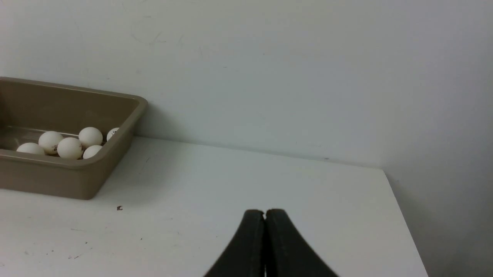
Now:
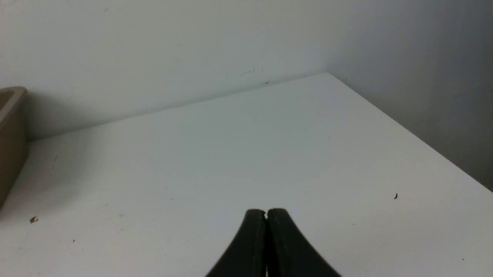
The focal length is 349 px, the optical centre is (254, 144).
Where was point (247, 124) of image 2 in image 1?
[296, 192]
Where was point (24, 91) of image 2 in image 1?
[146, 104]
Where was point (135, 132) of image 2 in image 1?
[210, 162]
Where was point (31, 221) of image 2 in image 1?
[118, 208]
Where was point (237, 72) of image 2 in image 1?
[307, 142]
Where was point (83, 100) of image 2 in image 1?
[183, 121]
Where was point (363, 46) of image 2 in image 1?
[424, 161]
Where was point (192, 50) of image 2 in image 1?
[278, 115]
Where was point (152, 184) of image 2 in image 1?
[207, 216]
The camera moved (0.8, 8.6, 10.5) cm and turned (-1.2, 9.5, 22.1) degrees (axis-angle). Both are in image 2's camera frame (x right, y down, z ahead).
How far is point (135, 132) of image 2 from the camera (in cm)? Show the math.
Same point in image 1: (210, 162)
Lens distortion: small
With the camera's turn undone = (210, 162) rotated by (1.2, -9.5, -22.1) degrees = (160, 182)
Shift in y = 182 - 132 = 50 px
Pixels from centre = 182 - 144 = 38 px
Depth = (focal length × move down - pixels from centre × move ahead) / shift = (349 × 8.6 - 38 × 10.5) / 50 = (3001.4 - 399) / 50 = 2602.4 / 50 = 52.0 cm
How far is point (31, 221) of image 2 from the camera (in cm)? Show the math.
Same point in image 1: (118, 208)
Lens distortion: small
With the camera's turn undone = (118, 208) rotated by (1.2, -9.5, -22.1) degrees = (85, 266)
Shift in x = 85 - 31 = 54 px
Pixels from centre = 85 - 254 = -169 px
Depth = (focal length × move right - pixels from centre × move ahead) / shift = (349 × 0.8 - (-169) × 10.5) / 54 = (279.2 - (-1774.5)) / 54 = 2053.7 / 54 = 38.0 cm
